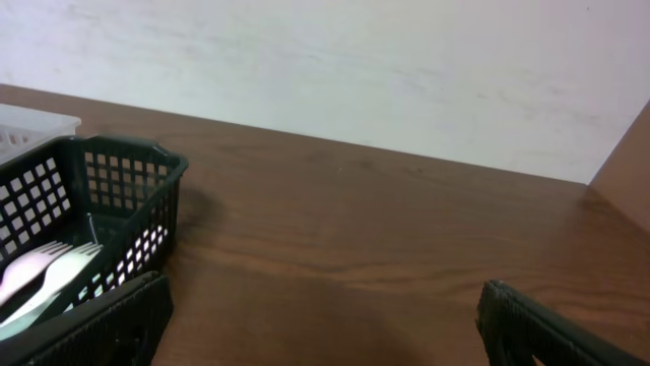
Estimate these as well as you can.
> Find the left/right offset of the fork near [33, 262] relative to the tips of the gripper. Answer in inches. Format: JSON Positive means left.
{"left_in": 9.4}
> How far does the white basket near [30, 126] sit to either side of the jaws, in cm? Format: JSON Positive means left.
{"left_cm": 29.4}
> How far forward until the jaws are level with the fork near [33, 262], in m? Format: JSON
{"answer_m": 0.144}
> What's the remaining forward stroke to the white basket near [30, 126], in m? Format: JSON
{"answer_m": 0.247}
